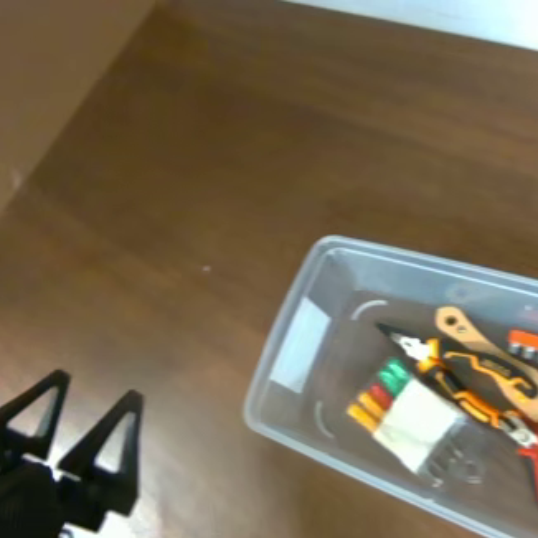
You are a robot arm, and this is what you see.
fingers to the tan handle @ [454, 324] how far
about 42.6 cm
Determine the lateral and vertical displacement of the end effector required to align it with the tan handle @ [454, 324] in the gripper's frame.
right 13.3 cm / down 16.0 cm
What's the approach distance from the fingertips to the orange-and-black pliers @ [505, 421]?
about 28.7 cm
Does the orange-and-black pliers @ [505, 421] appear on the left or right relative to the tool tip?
right
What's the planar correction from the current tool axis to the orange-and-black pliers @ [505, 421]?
right 16.0 cm / down 20.7 cm
